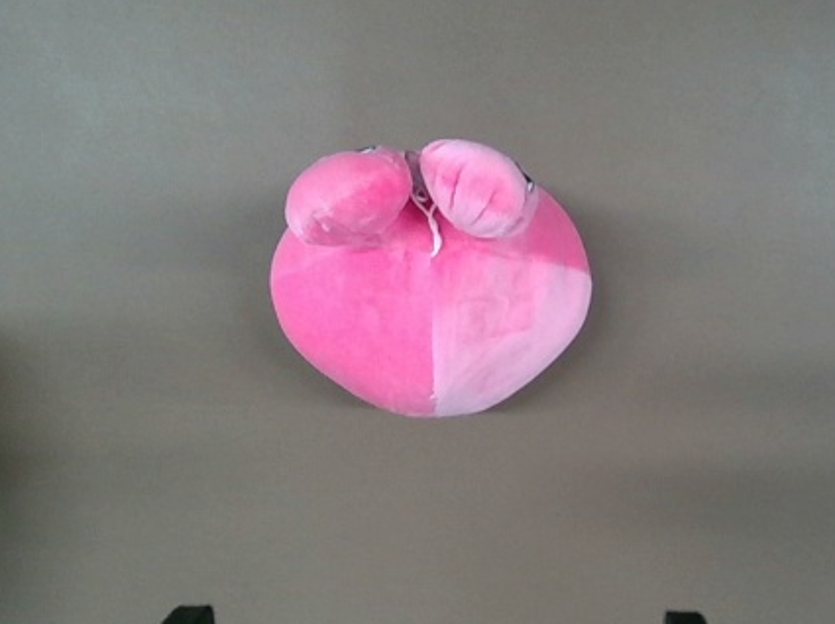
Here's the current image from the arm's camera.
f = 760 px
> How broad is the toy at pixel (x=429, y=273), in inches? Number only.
7.1
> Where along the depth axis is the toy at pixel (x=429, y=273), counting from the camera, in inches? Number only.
14.4
